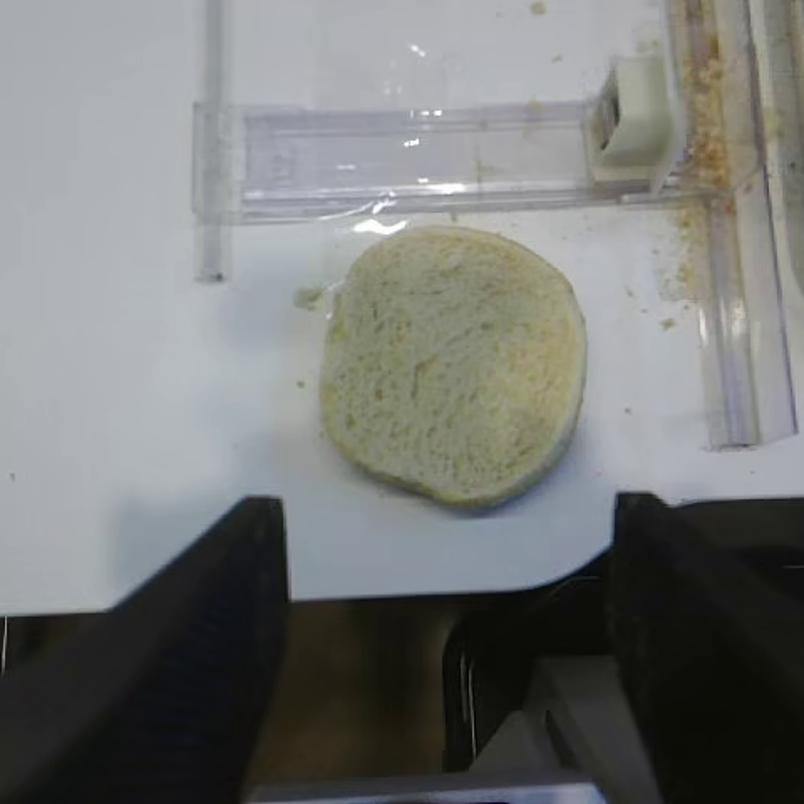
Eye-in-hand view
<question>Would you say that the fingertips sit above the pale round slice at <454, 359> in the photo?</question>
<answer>no</answer>
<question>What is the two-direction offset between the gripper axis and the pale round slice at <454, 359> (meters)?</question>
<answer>0.004 meters to the right and 0.021 meters down</answer>
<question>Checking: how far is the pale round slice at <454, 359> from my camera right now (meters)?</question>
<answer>0.254 meters</answer>
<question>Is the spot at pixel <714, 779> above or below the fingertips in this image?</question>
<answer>below</answer>
